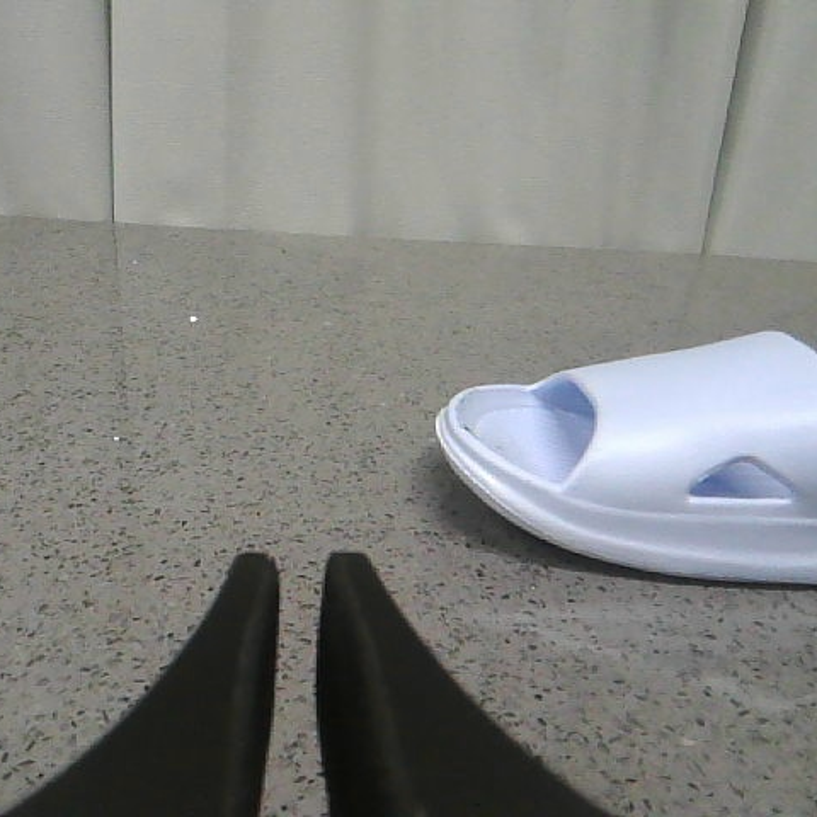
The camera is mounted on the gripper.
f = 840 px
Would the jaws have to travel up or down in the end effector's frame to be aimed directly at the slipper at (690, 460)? down
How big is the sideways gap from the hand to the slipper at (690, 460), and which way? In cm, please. 11.9 centimetres right
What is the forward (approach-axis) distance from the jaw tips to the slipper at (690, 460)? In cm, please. 13.1 centimetres
